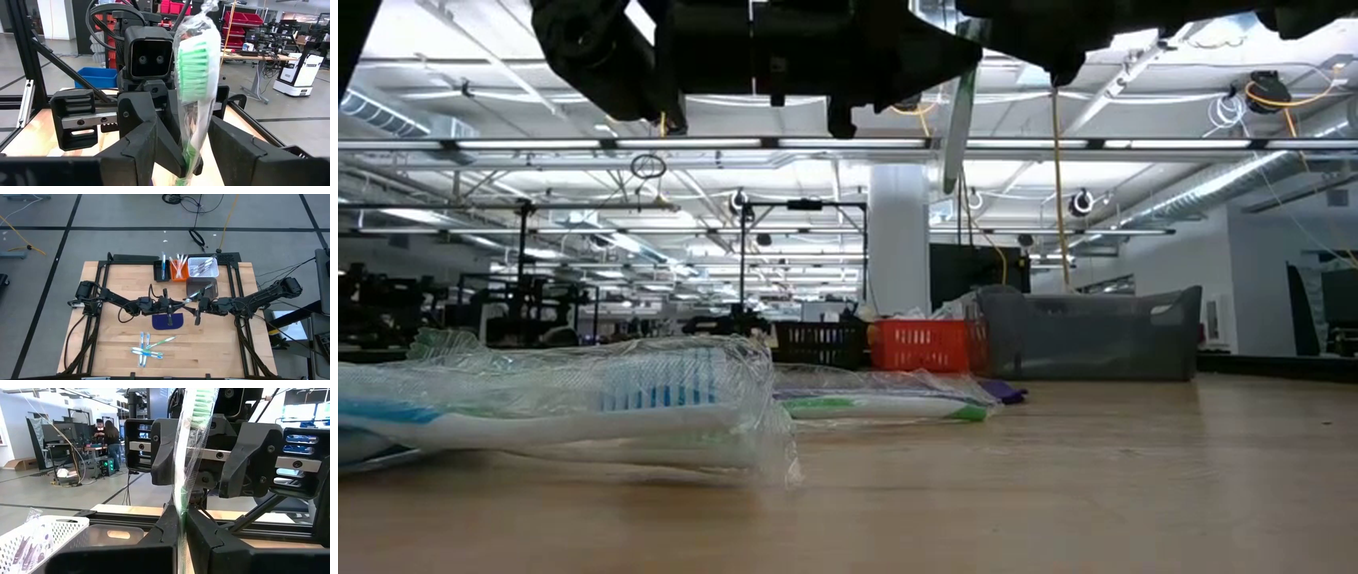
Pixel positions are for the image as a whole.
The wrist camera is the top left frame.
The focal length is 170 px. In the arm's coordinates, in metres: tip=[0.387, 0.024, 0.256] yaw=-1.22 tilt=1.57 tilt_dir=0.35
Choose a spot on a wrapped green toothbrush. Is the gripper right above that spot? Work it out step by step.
Wrapped green toothbrush: at (193, 77)
Where the gripper would land: (179, 151)
Offset right in the picture ≈ 0.001 m
Offset up in the picture ≈ -0.016 m (measured in the arm's xy plane; from this camera angle, the point appears above the landing spot)
Picture right, in the arm's axes = (cos(yaw), sin(yaw)) = (cos(-1.22), sin(-1.22)) = (0.344, -0.939)
Picture up, in the arm's axes = (-sin(yaw), cos(yaw)) = (0.939, 0.344)
Move = offset right * picture right + offset up * picture up = 0.001 * (0.344, -0.939) + (-0.016) * (0.939, 0.344) = (-0.015, -0.006) m
New position = tip + move = (0.387, 0.024) + (-0.015, -0.006) = (0.372, 0.018) m
Distance to move = sqrt((-0.015)^2 + (-0.006)^2) = 0.016 m
Lined up (within 0.02 m)? 0.016 < 0.02, so yes
